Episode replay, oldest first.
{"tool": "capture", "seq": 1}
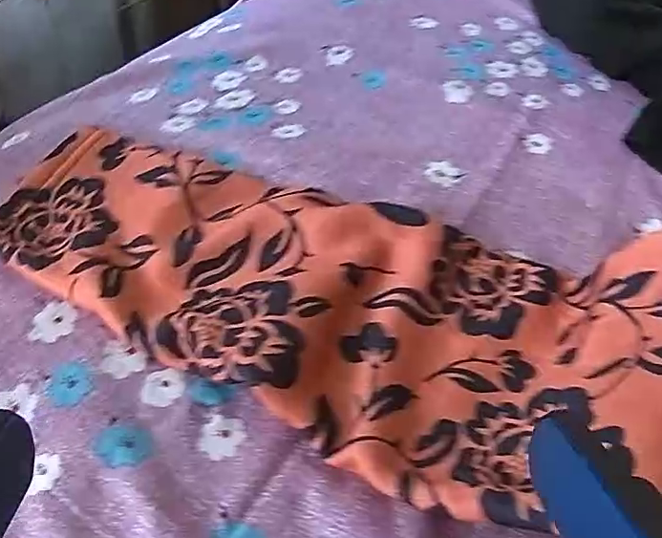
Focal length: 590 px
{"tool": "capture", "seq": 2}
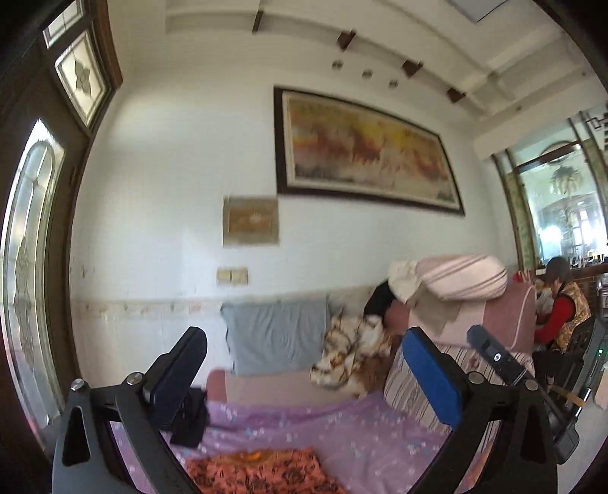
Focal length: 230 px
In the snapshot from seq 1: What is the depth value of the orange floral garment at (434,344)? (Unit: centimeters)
Somewhere near 25.6 centimeters.
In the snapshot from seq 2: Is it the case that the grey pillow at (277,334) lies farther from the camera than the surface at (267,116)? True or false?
false
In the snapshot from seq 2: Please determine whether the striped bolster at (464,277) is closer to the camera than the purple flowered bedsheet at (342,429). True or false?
true
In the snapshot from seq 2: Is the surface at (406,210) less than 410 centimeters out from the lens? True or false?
true
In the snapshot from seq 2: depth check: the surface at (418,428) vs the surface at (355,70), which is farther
I'd go with the surface at (355,70).
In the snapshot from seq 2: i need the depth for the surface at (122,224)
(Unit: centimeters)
I'd estimate 105.7 centimeters.
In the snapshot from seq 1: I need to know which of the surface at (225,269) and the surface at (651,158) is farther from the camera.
I'd go with the surface at (651,158).
